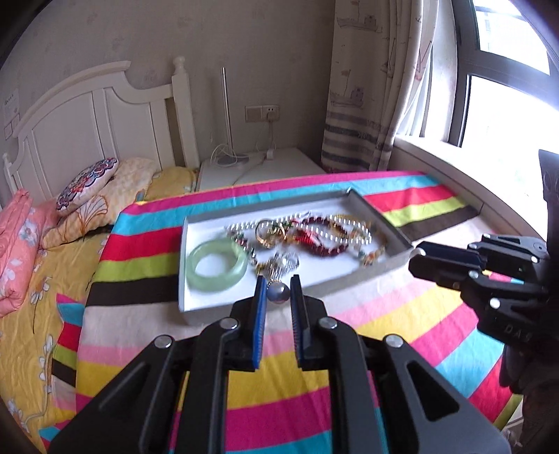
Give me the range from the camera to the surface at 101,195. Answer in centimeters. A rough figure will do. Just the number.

61

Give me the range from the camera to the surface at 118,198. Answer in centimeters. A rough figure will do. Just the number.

63

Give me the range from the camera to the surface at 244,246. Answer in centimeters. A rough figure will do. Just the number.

29

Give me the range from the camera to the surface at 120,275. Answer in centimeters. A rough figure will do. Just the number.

25

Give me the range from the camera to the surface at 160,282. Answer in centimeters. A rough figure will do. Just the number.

25

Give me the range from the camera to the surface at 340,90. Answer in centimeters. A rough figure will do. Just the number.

73

